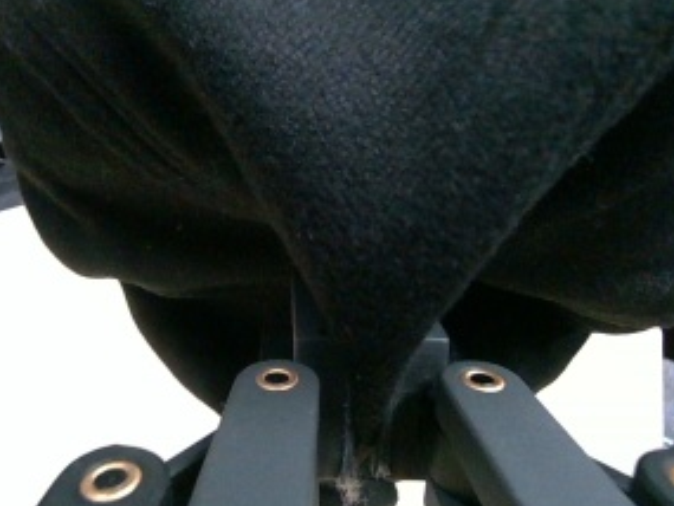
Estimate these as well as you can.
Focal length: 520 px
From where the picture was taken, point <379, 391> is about 7.9 centimeters away.
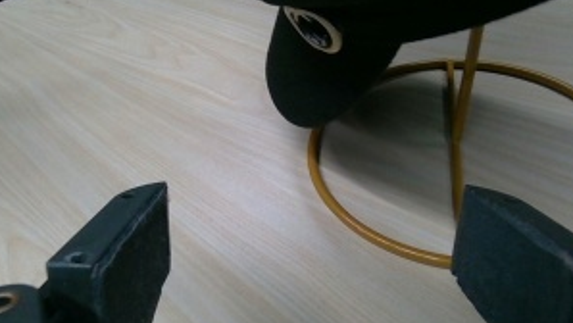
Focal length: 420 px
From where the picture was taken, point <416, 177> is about 22.1 centimeters away.
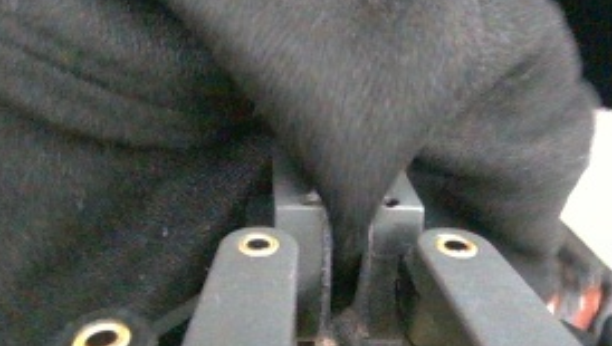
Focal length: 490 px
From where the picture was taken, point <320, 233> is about 8.5 centimeters away.
